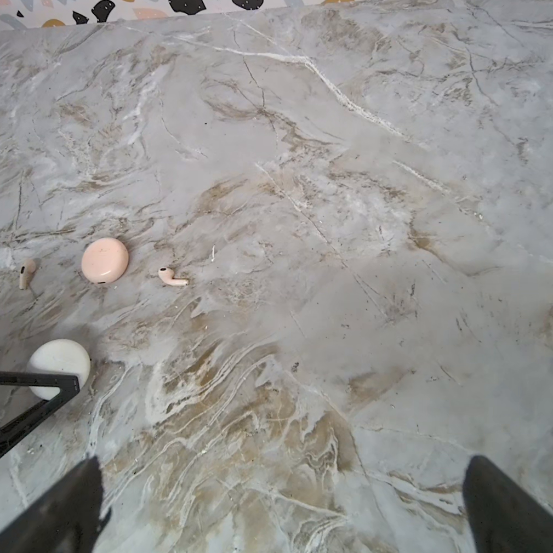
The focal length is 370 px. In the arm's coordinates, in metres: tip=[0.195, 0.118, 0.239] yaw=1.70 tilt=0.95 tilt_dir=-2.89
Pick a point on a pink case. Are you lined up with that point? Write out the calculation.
Pink case: pixel (105, 260)
Where the gripper would land if lowered straight down: (327, 469)
Offset right in the picture ≈ -0.223 m
Offset up in the picture ≈ 0.186 m
Picture right, in the arm's axes = (cos(yaw), sin(yaw)) = (cos(1.70), sin(1.70)) = (-0.129, 0.992)
Picture up, in the arm's axes = (-sin(yaw), cos(yaw)) = (-0.992, -0.129)
Move = offset right × picture right + offset up × picture up = -0.223 × (-0.129, 0.992) + 0.186 × (-0.992, -0.129) = (-0.156, -0.245) m
New position = tip + move = (0.195, 0.118) + (-0.156, -0.245) = (0.039, -0.127) m
Length of the move = √((-0.156)² + (-0.245)²) = 0.290 m
Lined up (within 0.02 m)? 0.290 ≥ 0.02, so no
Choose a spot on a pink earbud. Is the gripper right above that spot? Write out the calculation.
Pink earbud: pixel (169, 278)
Where the gripper would land if lowered straight down: (327, 469)
Offset right in the picture ≈ -0.156 m
Offset up in the picture ≈ 0.168 m
Picture right, in the arm's axes = (cos(yaw), sin(yaw)) = (cos(1.70), sin(1.70)) = (-0.129, 0.992)
Picture up, in the arm's axes = (-sin(yaw), cos(yaw)) = (-0.992, -0.129)
Move = offset right × picture right + offset up × picture up = -0.156 × (-0.129, 0.992) + 0.168 × (-0.992, -0.129) = (-0.147, -0.176) m
New position = tip + move = (0.195, 0.118) + (-0.147, -0.176) = (0.048, -0.058) m
Length of the move = √((-0.147)² + (-0.176)²) = 0.229 m
Lined up (within 0.02 m)? 0.229 ≥ 0.02, so no
